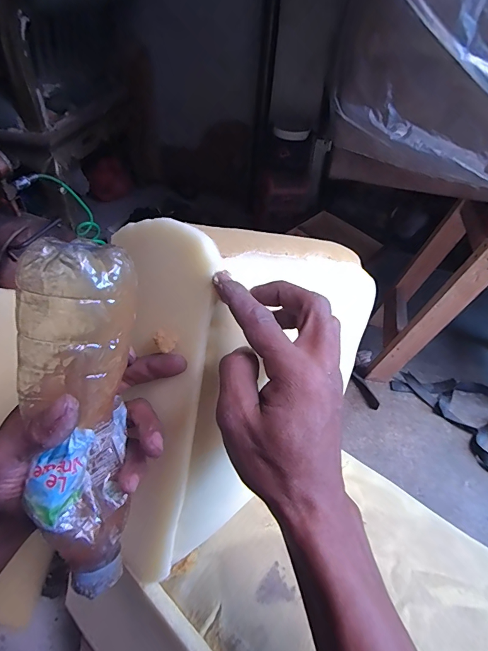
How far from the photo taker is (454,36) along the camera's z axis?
512 mm

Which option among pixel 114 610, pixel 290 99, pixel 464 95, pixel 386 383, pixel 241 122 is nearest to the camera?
pixel 114 610

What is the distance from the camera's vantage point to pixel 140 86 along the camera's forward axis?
126.8 cm

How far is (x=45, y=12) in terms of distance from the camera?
2.874ft

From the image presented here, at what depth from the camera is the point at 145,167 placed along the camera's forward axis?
4.800 ft

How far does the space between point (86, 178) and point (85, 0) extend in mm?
497

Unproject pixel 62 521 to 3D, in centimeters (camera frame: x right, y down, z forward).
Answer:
(-11.0, 11.9, 22.9)

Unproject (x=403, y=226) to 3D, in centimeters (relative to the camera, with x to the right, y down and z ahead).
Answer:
(56.2, -34.8, 132.9)

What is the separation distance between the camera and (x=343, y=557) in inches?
8.01

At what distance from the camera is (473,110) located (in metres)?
0.581

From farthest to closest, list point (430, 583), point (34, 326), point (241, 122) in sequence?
point (241, 122)
point (430, 583)
point (34, 326)

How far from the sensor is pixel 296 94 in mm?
1130

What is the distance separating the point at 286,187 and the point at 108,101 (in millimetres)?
594

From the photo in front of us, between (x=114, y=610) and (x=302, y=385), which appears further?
(x=114, y=610)

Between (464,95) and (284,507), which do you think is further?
(464,95)

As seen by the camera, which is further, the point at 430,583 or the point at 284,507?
the point at 430,583

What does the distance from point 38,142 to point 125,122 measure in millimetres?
446

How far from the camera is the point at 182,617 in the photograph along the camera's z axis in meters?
0.312

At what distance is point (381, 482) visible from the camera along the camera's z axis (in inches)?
20.11

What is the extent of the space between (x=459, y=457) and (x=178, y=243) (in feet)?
2.801

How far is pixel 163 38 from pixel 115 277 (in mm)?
1323

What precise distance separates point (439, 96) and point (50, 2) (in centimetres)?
89.6

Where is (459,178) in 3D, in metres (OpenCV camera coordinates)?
(0.363, -0.248, 0.633)
